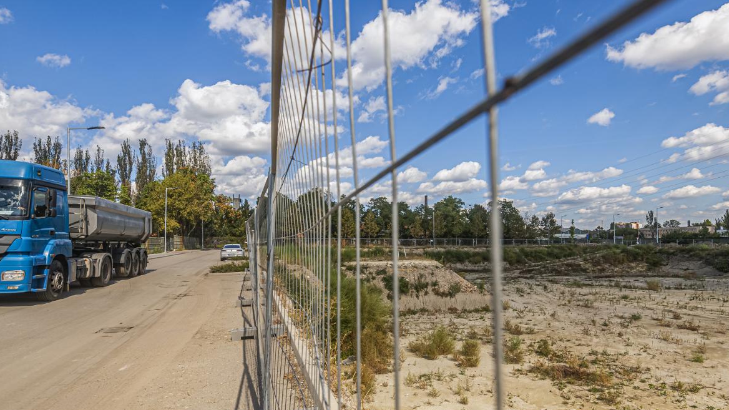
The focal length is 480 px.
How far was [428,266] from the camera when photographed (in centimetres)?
2489

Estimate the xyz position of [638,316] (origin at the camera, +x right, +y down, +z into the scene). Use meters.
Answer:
(8.48, 3.45, 14.69)

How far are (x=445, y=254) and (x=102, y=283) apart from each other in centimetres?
2251

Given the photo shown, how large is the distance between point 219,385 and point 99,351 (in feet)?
8.21

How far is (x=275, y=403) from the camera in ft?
11.5

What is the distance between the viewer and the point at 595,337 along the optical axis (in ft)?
38.3

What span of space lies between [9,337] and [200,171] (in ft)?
211

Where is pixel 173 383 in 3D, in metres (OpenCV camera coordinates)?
(-2.15, 2.01, 5.36)

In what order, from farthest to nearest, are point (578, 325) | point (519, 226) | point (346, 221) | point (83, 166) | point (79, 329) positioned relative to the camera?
point (83, 166) → point (578, 325) → point (79, 329) → point (519, 226) → point (346, 221)

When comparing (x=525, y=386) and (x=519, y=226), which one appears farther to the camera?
(x=525, y=386)

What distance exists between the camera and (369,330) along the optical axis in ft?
27.5

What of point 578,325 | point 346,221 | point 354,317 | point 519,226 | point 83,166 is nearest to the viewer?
point 346,221

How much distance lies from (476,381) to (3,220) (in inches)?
386

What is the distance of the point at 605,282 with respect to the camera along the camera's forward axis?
94.4 feet

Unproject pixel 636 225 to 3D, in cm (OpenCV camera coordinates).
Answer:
(3592, 277, 6302)

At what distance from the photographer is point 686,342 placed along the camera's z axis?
1107 centimetres

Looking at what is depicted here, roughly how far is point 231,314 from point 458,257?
25528 millimetres

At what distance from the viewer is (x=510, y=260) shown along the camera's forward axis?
2526cm

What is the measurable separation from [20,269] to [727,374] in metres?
13.8

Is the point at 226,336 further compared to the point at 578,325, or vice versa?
the point at 578,325

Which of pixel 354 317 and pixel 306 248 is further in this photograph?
pixel 354 317

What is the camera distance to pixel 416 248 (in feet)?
113

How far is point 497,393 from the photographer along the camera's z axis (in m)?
0.49
